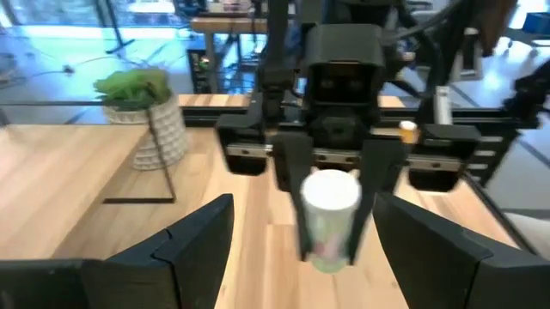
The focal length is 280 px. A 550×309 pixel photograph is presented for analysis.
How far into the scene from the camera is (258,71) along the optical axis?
1.993 ft

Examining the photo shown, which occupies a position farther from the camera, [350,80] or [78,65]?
[78,65]

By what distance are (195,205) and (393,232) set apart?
413mm

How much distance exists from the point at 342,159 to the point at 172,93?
1.352ft

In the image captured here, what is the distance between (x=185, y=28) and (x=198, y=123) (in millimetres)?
3371

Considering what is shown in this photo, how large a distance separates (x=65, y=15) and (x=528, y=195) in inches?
205.36

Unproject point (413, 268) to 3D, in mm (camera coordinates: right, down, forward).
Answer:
(39, 32, 80)

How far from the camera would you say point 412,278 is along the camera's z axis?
81 mm

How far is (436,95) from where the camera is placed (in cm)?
61.7

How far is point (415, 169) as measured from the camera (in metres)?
0.213

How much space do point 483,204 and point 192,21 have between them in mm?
1789

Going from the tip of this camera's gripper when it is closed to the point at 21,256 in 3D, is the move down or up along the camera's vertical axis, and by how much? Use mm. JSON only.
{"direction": "down", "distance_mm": 58}

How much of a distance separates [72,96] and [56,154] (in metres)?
2.831

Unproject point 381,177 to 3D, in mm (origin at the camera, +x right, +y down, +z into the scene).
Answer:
(66, 13, 177)

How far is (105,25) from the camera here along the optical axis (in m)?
3.683

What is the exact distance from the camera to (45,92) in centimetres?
261.4

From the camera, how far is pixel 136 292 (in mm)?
47

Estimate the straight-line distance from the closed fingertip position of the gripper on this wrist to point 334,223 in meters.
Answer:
0.030

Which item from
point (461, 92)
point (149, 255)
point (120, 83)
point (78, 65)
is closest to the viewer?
point (149, 255)

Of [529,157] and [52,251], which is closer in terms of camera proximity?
[52,251]

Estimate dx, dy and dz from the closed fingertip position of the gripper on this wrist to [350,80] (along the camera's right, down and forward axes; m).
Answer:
(0.036, -0.068, 0.068)

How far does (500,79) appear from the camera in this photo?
2.696 metres

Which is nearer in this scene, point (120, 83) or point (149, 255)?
point (149, 255)

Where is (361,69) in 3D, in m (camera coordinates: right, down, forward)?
(0.051, -0.054, 0.169)

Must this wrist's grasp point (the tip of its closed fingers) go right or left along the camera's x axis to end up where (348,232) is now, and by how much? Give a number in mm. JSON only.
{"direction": "right", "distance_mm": 27}

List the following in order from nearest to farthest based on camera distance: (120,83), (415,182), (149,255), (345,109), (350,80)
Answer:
(149,255) → (350,80) → (345,109) → (415,182) → (120,83)

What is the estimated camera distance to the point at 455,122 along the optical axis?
2.181ft
